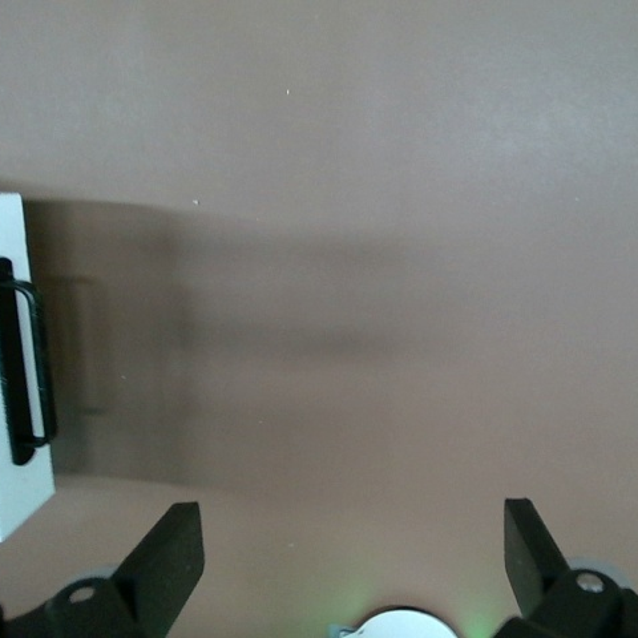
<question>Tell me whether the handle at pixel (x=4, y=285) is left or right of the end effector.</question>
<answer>left</answer>
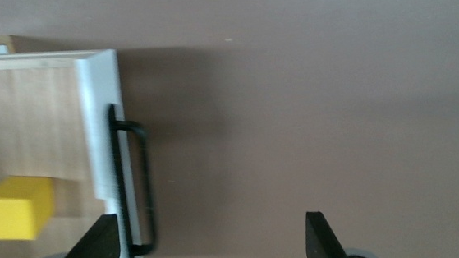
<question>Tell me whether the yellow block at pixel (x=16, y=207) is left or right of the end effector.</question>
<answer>left</answer>
